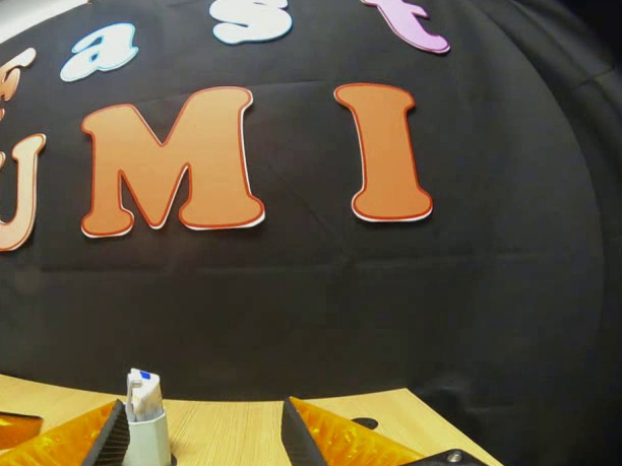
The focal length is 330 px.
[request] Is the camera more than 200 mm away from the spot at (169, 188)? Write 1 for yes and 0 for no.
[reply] 1
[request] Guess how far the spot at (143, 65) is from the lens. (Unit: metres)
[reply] 0.543 m
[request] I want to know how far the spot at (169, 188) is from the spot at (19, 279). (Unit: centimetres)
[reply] 42.9 cm
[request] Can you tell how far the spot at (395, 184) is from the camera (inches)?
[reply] 21.3 in
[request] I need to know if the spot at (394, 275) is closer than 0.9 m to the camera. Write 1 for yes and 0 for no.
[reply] 1
